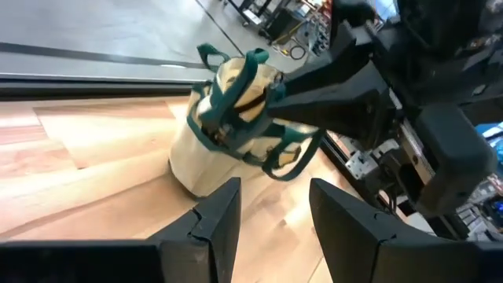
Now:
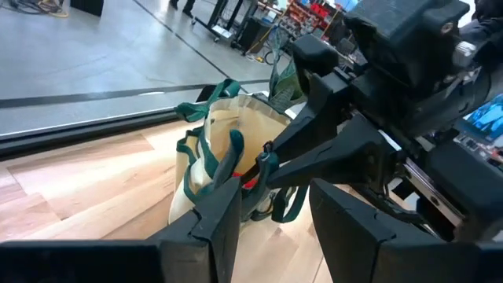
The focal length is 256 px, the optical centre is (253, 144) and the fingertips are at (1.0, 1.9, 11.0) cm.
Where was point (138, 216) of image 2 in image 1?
[151, 180]
